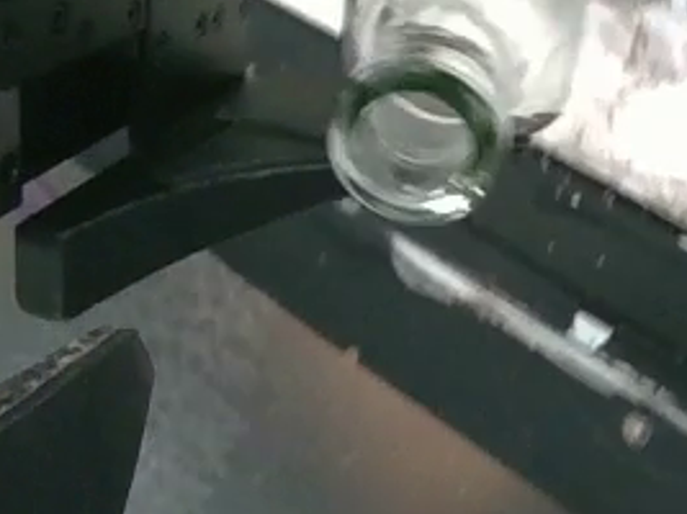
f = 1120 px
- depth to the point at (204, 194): 240 millimetres
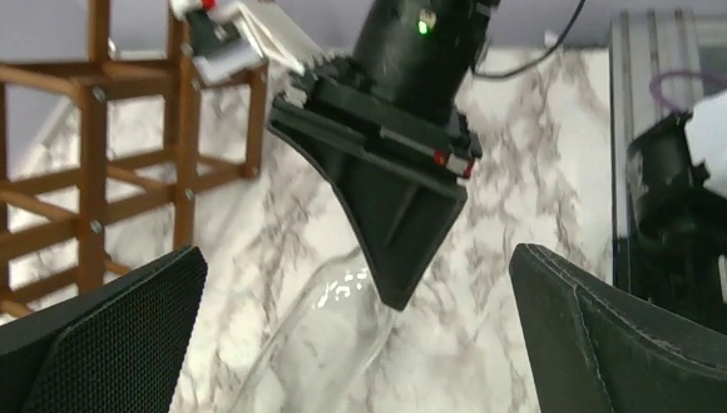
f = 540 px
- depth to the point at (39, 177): 501 millimetres
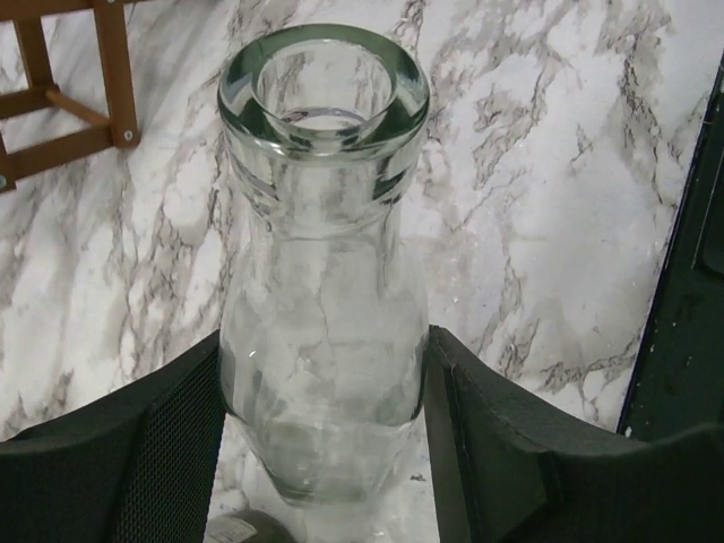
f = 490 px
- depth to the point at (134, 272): 388 millimetres
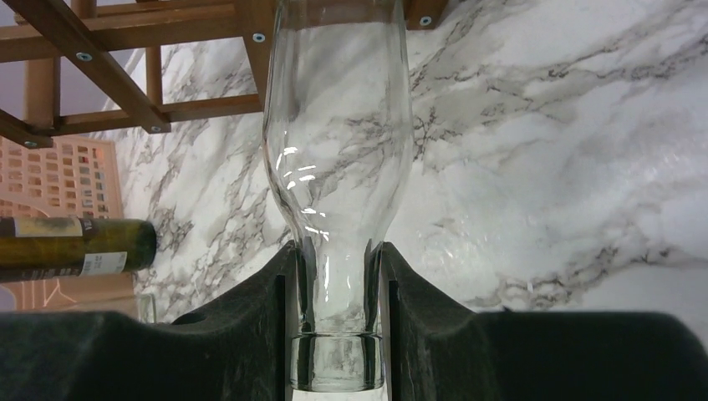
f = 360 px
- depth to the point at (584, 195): 178 millimetres
